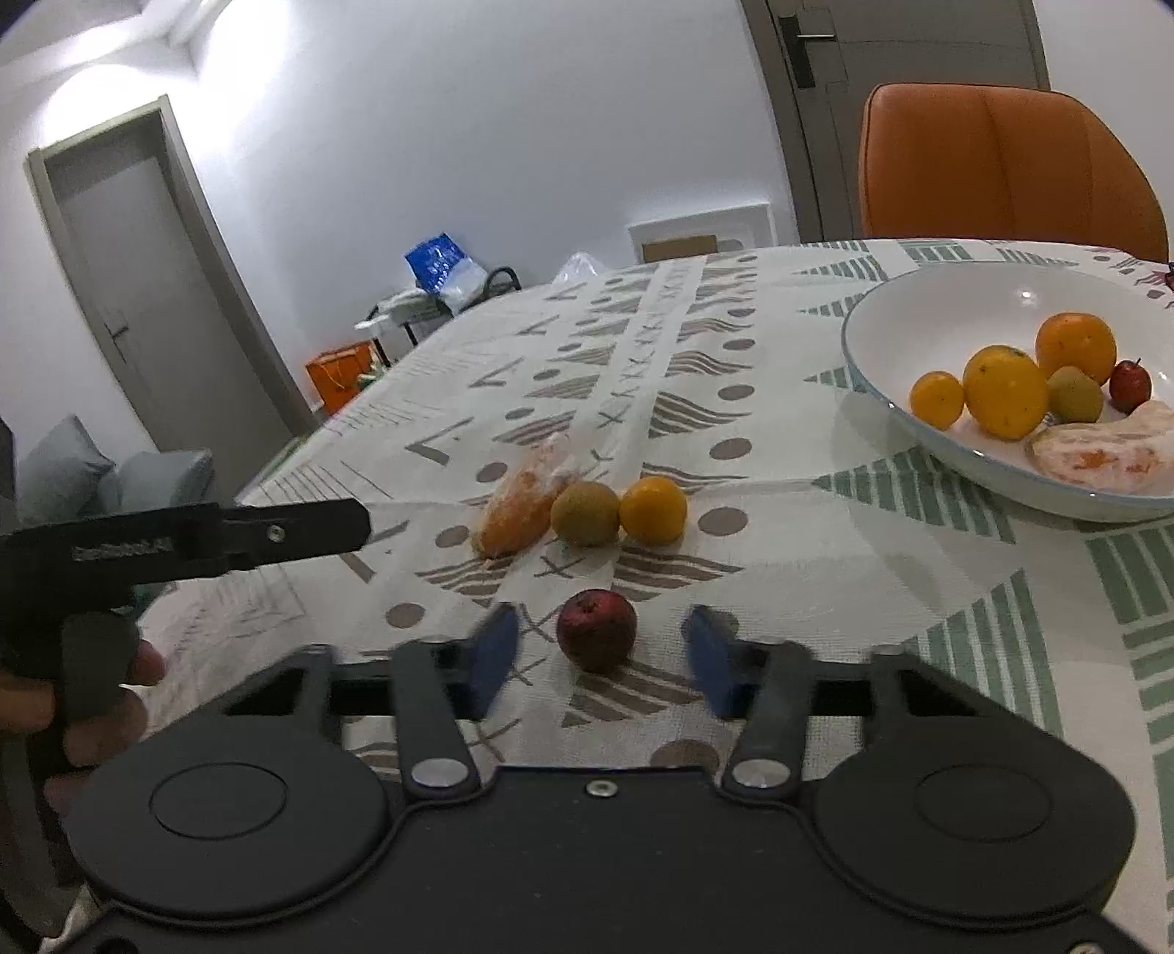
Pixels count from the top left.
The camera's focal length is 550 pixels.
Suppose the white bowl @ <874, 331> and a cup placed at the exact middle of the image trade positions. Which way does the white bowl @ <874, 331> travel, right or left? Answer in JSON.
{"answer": "left"}
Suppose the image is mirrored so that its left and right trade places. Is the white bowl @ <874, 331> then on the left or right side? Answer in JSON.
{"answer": "left"}
